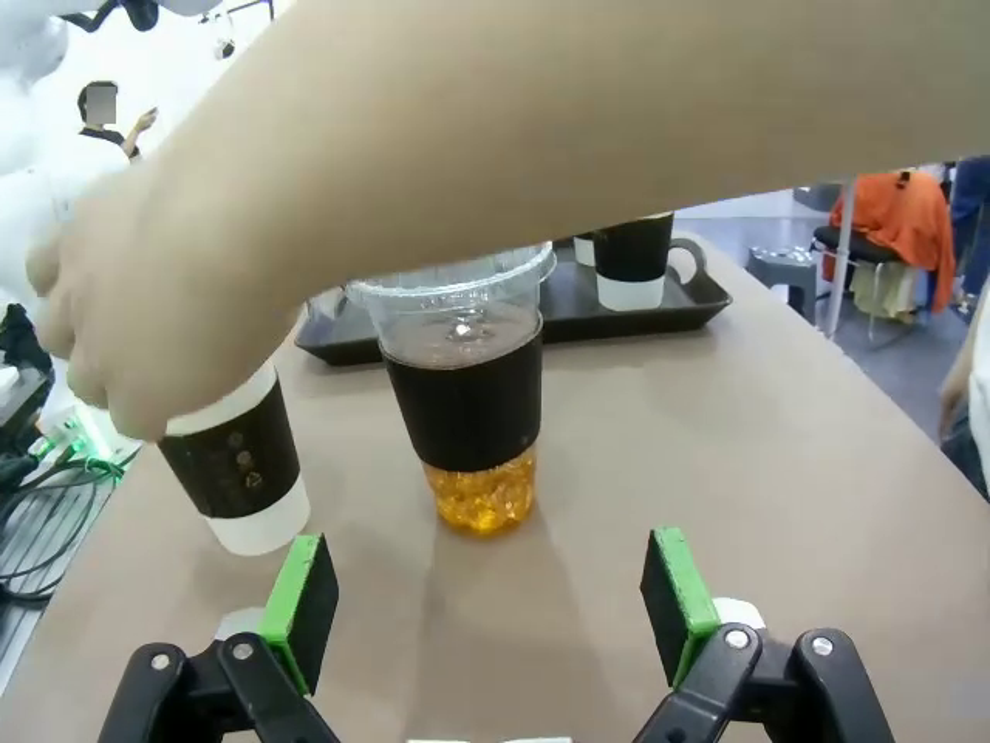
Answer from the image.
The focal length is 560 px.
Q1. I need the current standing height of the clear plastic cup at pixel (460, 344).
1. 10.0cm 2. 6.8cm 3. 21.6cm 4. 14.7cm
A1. 4

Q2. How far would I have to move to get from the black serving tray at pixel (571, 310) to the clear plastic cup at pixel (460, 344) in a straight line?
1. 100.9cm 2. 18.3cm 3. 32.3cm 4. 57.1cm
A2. 3

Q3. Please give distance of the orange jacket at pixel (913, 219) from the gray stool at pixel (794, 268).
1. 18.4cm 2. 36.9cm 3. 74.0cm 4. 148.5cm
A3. 3

